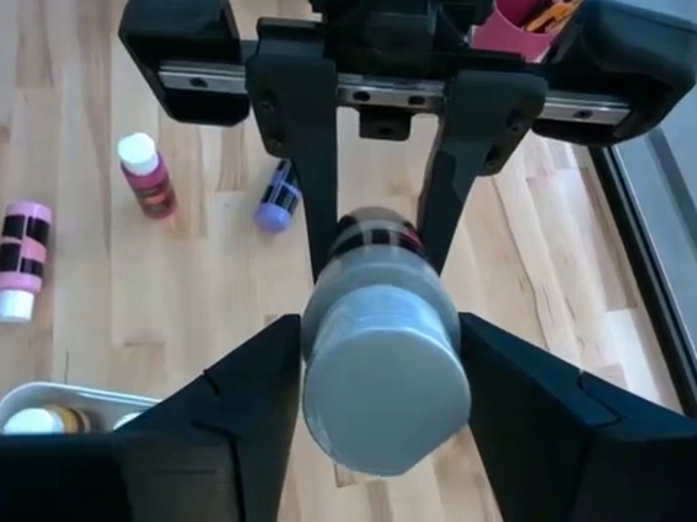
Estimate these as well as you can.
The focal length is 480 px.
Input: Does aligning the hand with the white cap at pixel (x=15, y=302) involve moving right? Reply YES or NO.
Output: NO
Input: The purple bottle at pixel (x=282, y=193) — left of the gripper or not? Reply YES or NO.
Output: YES
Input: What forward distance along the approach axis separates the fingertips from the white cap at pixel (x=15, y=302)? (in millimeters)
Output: 242 mm in the pointing direction.
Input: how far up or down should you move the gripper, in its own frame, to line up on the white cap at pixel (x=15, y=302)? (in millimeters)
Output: You'd move 110 mm down.
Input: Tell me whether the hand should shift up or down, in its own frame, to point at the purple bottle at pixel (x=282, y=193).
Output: It's down.
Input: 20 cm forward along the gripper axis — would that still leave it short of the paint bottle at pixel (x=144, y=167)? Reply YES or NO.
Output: YES
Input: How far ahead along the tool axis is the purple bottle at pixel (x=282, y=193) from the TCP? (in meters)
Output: About 0.340 m along the axis.
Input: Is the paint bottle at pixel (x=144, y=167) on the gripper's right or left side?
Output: Hmm, left.
